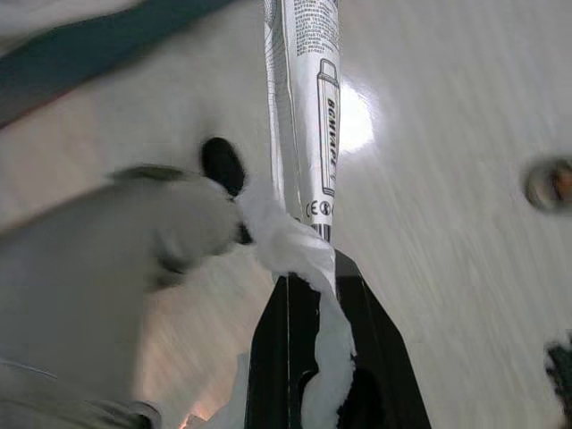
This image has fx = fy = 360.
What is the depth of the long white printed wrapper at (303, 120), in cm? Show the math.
Physical size ≈ 2.6 cm
Edge pixels: (270, 121), (339, 119)
Size in pixels = sqrt((339 - 270)^2 + (121 - 119)^2) = 69 px
Distance from the camera = focal length * physical size / size in pixels = 360 * 2.6 / 69 = 13.6 cm
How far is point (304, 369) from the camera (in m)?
0.06
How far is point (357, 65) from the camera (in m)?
0.64
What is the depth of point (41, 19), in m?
0.34
